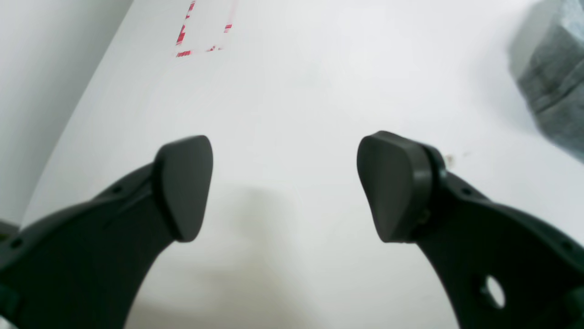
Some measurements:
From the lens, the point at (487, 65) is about 18.8 centimeters away.
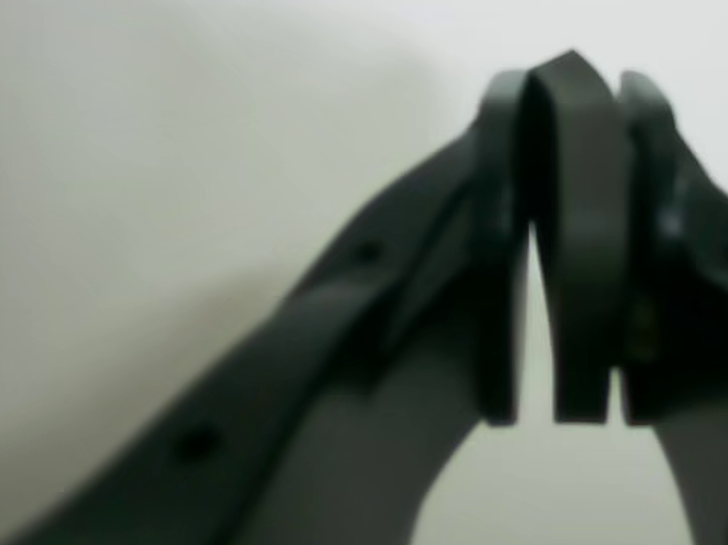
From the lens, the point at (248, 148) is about 25.0 centimeters away.
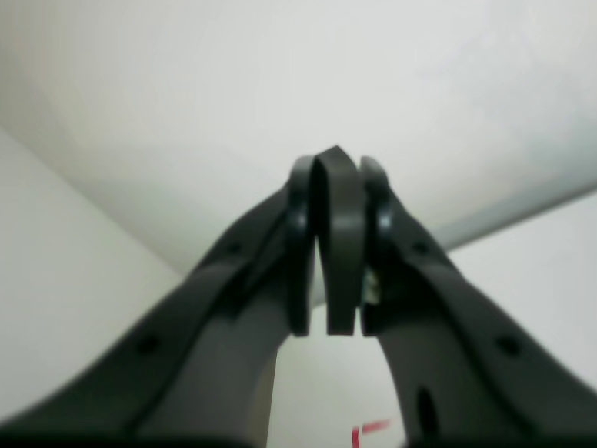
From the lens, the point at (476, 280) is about 54.8 centimeters away.
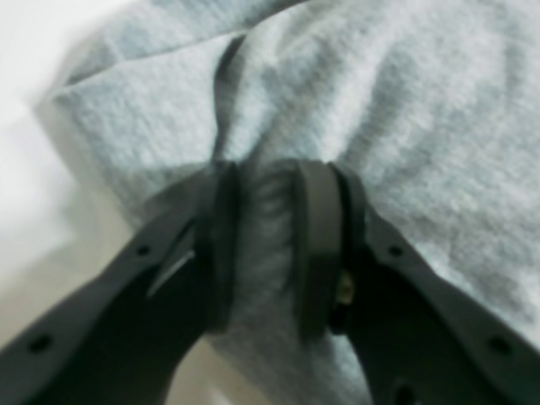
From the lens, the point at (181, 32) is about 12.3 centimeters away.
